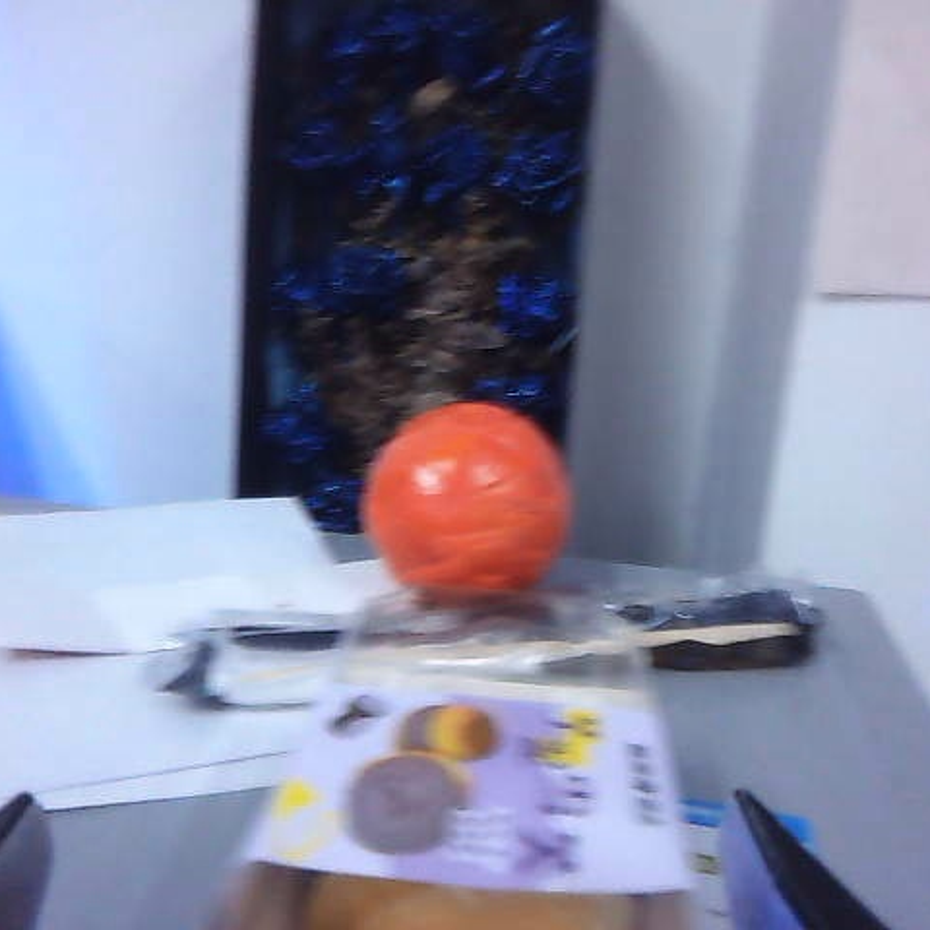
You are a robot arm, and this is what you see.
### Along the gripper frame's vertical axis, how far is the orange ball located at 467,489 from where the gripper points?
down by 8.4 centimetres

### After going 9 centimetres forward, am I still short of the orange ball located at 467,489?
yes

